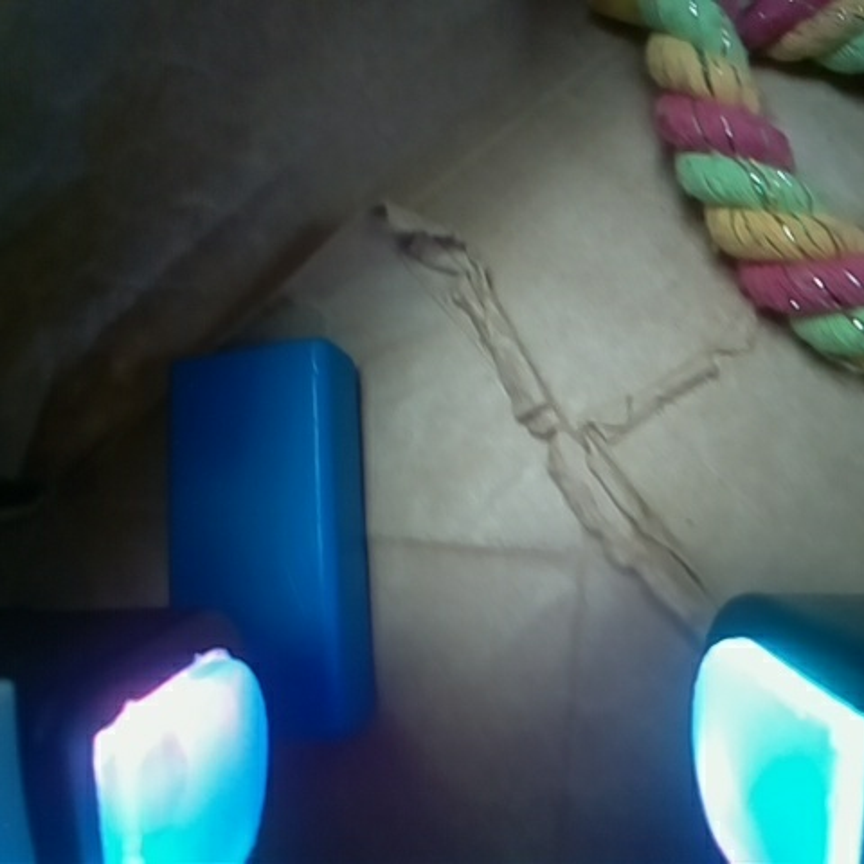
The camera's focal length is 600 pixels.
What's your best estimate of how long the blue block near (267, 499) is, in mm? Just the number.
62
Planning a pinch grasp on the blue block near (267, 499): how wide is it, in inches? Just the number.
1.3
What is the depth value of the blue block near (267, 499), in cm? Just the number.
9.7
